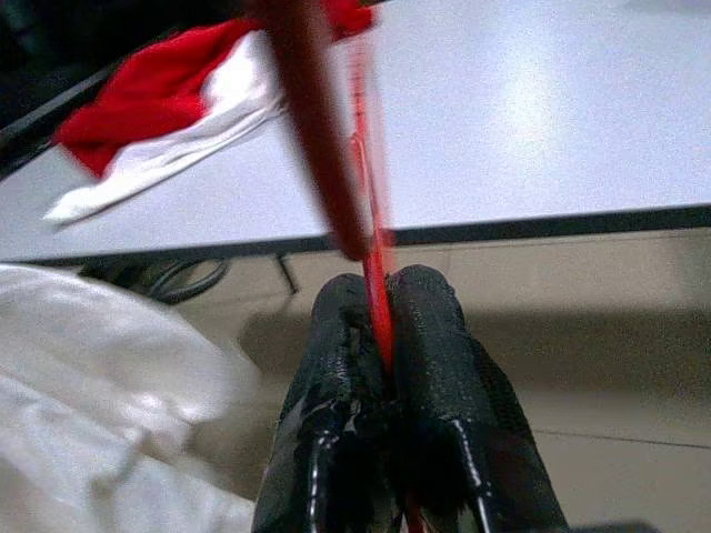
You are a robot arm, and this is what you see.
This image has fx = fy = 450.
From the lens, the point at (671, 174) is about 24.0 cm away.
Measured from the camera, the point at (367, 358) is 6.6 cm away.
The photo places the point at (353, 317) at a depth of 7.3 cm.
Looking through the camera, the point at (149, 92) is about 50.3 cm away.
